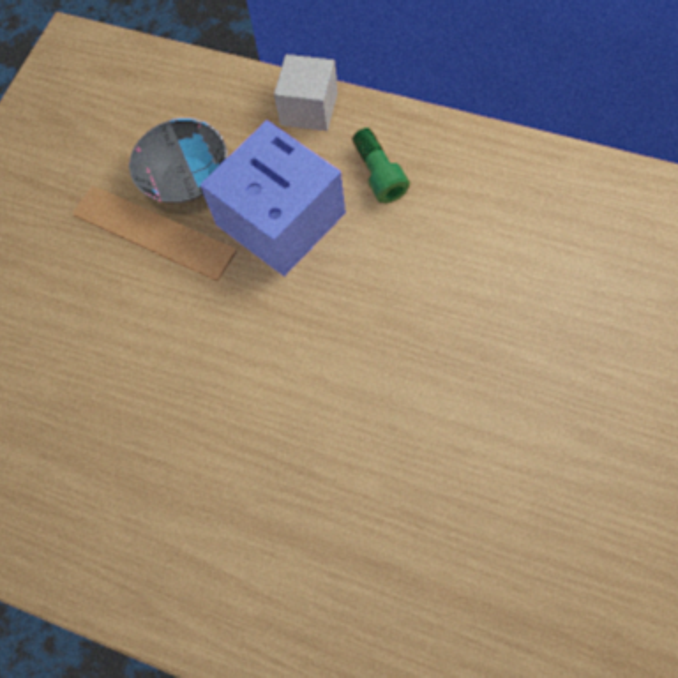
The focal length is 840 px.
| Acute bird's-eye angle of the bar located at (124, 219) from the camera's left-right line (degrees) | 28 |
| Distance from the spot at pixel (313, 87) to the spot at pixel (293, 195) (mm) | 119 |
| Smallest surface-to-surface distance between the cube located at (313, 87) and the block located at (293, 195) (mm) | 40 |
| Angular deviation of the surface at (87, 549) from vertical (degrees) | 90 |
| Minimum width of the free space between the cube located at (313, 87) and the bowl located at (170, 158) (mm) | 55 |
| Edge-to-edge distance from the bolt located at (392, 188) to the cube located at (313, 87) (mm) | 30 |
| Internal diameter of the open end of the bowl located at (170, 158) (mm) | 80 |
